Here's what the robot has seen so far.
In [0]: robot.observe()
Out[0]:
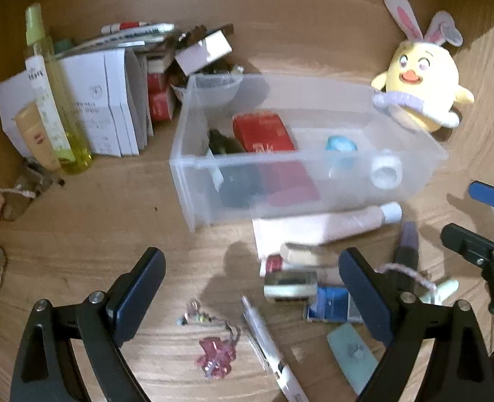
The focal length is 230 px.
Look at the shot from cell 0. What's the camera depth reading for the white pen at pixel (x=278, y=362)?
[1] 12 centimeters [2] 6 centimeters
[1]
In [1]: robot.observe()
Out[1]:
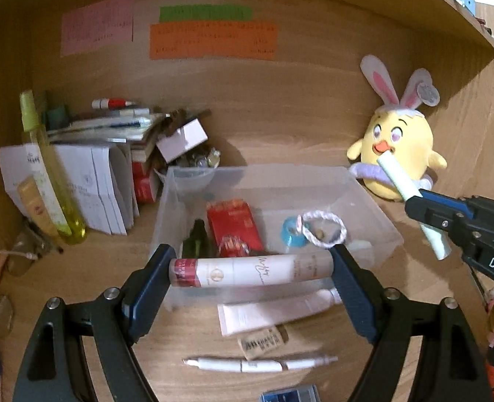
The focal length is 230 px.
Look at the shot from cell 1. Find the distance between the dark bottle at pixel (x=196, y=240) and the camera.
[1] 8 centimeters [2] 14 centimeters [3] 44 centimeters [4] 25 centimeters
[4]
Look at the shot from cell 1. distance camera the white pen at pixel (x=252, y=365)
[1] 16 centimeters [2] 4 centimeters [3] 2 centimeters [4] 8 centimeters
[1]
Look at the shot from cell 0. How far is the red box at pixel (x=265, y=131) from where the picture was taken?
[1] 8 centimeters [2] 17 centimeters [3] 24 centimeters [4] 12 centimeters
[3]
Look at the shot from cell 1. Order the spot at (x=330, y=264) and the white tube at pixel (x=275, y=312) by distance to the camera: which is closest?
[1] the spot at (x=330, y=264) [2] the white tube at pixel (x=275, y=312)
[1]
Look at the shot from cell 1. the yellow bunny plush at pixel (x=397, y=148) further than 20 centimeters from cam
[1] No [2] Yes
[2]
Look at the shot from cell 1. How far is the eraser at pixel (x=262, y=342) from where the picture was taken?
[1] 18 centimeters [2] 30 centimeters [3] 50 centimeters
[1]
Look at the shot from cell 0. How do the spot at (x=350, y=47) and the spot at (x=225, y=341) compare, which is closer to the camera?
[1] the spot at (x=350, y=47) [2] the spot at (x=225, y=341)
[2]
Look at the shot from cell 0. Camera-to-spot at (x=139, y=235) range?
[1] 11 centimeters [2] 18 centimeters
[2]
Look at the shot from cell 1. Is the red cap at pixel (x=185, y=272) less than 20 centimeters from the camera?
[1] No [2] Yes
[2]
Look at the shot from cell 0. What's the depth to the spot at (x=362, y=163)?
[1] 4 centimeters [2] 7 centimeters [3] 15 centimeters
[3]
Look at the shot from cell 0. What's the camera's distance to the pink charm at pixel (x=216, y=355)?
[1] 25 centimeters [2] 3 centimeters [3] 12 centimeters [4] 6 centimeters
[3]
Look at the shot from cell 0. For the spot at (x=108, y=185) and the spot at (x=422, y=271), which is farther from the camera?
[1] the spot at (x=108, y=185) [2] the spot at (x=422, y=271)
[1]
